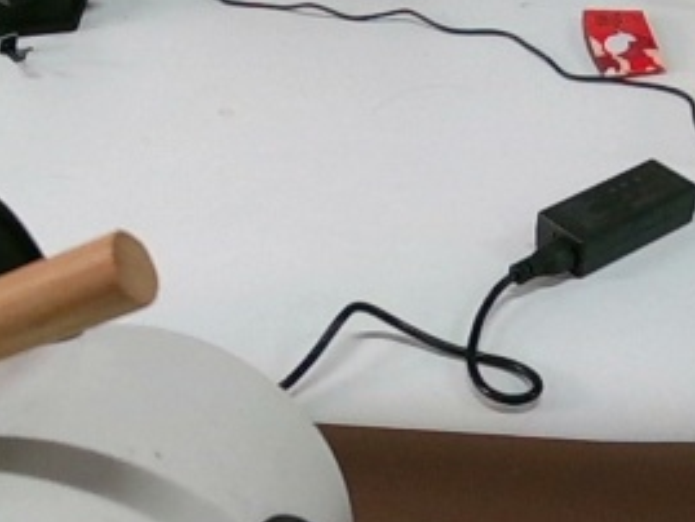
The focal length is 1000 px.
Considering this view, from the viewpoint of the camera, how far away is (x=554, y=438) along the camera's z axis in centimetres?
53.3

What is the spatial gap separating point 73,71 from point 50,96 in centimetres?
4.6

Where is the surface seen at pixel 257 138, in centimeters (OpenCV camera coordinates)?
(-7.3, -9.7, 82.1)

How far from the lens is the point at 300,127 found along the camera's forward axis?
2.719 feet

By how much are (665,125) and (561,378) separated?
0.305 metres

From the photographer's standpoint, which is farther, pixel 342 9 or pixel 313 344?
pixel 342 9

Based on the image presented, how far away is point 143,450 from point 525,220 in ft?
1.944

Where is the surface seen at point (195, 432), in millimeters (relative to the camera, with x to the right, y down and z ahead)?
(-23, 26, 152)

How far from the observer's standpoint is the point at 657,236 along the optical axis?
2.238 ft

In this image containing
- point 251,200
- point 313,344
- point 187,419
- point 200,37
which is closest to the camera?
point 187,419

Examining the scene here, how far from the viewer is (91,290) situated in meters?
0.122

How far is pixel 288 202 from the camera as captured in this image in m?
0.744

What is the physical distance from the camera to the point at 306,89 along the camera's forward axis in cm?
88.1

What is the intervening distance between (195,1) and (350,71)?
23.0 cm

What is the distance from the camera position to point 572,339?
60.9cm

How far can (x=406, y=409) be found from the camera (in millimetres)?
570

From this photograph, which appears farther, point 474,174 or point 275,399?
point 474,174

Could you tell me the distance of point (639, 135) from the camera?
2.598 ft

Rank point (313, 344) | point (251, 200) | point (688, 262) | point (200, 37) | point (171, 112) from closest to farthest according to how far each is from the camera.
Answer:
point (313, 344), point (688, 262), point (251, 200), point (171, 112), point (200, 37)

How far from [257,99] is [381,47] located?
0.450 ft

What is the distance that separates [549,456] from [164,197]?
14.63 inches

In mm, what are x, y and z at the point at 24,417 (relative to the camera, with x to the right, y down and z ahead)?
(-46, 22, 141)

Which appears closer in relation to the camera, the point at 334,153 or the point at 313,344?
the point at 313,344
